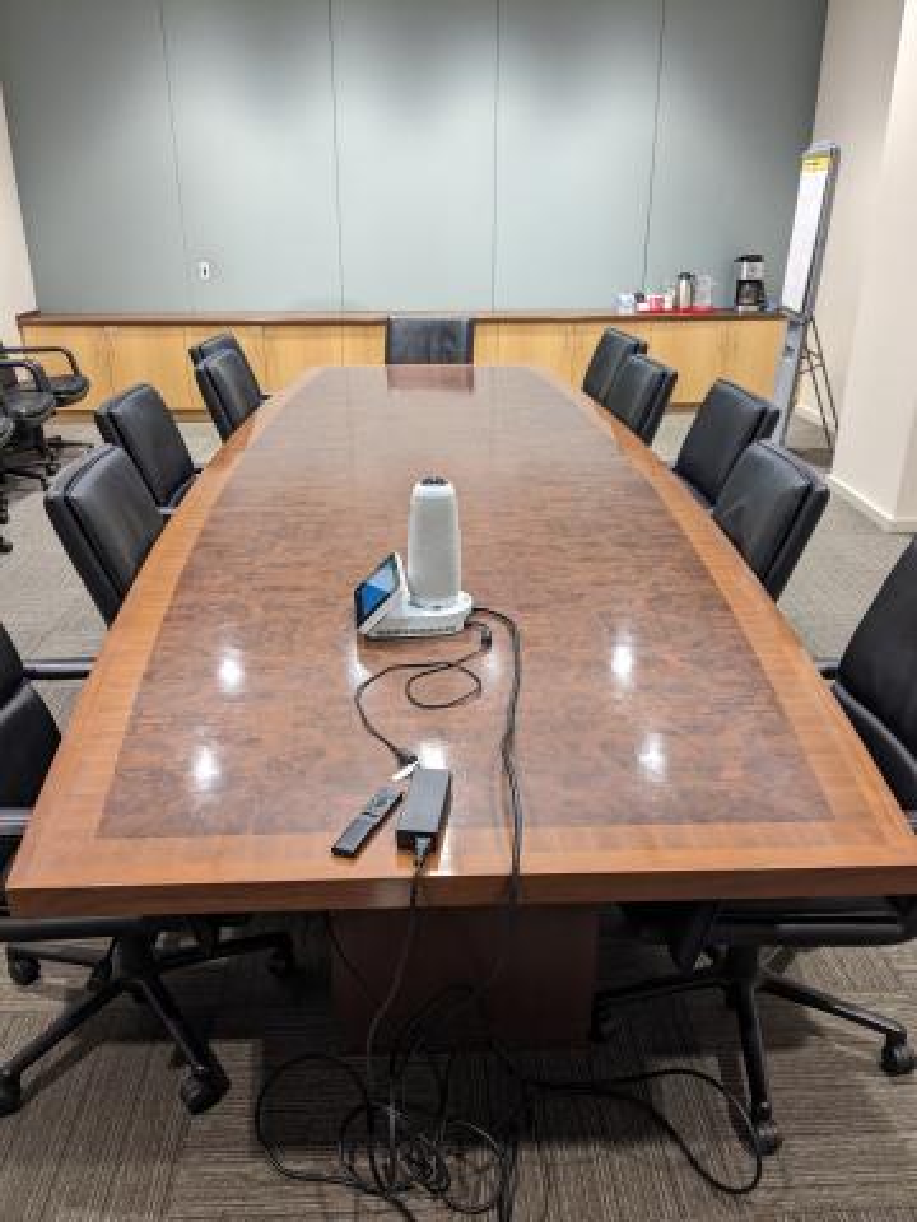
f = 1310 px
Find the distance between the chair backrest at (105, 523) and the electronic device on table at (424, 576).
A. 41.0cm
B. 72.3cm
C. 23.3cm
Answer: B
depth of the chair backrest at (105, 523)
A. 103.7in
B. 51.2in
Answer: A
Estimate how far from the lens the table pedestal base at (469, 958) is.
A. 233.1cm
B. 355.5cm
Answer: A
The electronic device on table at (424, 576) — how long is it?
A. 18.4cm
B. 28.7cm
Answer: B
